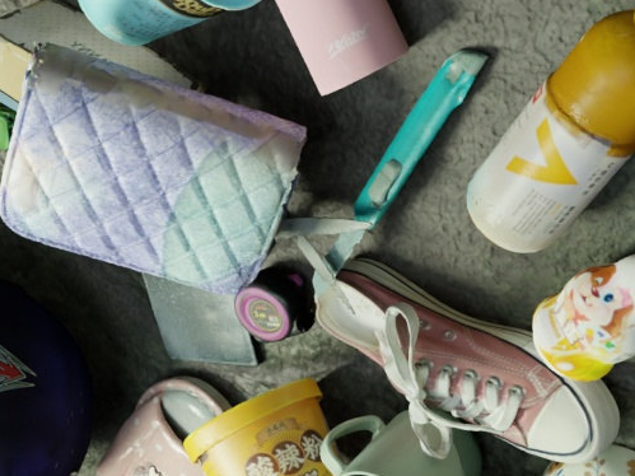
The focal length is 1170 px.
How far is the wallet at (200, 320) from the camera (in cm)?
98.8
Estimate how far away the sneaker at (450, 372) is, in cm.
82.9
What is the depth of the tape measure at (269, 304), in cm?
92.7
